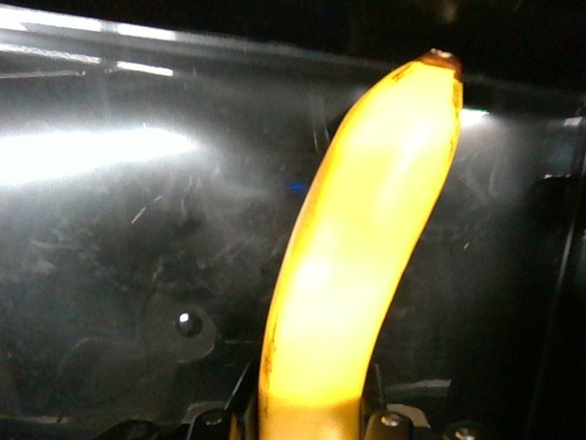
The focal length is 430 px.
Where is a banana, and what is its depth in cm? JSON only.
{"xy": [383, 171], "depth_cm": 11.5}
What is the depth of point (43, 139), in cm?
15.6
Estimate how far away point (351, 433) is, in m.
0.129
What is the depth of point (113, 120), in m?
0.156
